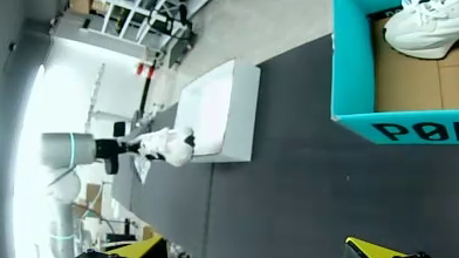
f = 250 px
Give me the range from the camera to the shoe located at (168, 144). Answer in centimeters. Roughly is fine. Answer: Relative to the camera, the shoe located at (168, 144) sits at a depth of 62 cm.
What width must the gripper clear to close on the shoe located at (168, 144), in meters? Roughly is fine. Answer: The shoe located at (168, 144) has a width of 0.09 m.
